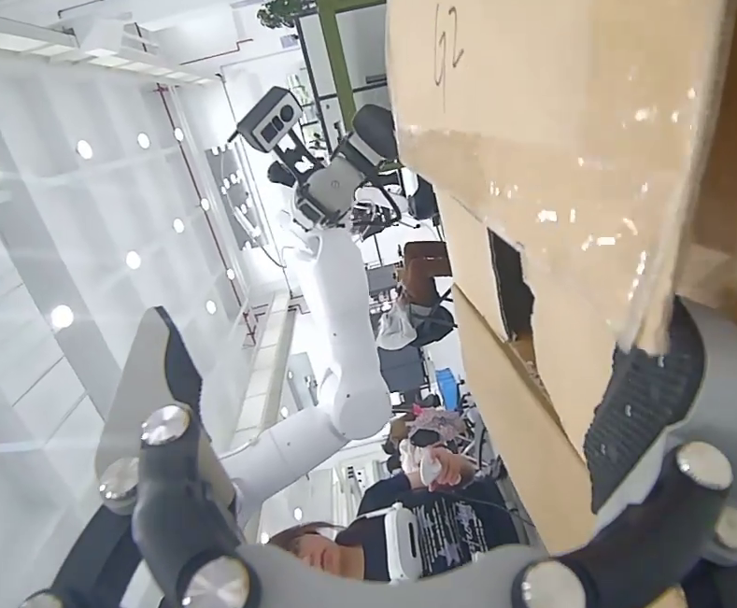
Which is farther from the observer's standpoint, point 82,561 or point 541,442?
point 541,442

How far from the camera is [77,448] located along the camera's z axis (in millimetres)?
4994

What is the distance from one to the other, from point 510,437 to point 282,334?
7.062m

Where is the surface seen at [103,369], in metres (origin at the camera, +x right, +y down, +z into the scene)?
(-3.045, 0.748, 5.341)

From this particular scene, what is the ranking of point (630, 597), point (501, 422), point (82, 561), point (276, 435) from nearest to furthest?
point (630, 597)
point (82, 561)
point (501, 422)
point (276, 435)

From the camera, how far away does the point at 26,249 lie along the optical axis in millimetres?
4832

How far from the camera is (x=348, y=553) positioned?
3.503 feet

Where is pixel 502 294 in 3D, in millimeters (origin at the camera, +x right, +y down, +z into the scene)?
(82, -5, 272)

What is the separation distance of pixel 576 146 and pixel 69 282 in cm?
600.1

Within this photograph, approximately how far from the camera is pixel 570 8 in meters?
0.096

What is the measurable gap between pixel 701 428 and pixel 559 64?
89 millimetres

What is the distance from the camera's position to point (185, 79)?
22.125 feet

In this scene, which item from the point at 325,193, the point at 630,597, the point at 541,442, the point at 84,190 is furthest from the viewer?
the point at 84,190

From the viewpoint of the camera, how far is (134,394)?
0.320 feet

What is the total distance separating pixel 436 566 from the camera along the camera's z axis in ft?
3.254

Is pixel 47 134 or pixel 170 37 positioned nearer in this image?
pixel 47 134

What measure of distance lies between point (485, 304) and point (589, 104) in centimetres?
22.2

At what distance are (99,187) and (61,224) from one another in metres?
0.801

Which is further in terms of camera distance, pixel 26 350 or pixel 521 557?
pixel 26 350

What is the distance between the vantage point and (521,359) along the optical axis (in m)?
0.266

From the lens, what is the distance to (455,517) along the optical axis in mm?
1095

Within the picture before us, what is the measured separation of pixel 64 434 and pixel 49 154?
308.5 centimetres

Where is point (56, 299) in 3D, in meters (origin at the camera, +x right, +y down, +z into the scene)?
(-3.421, -0.051, 5.084)
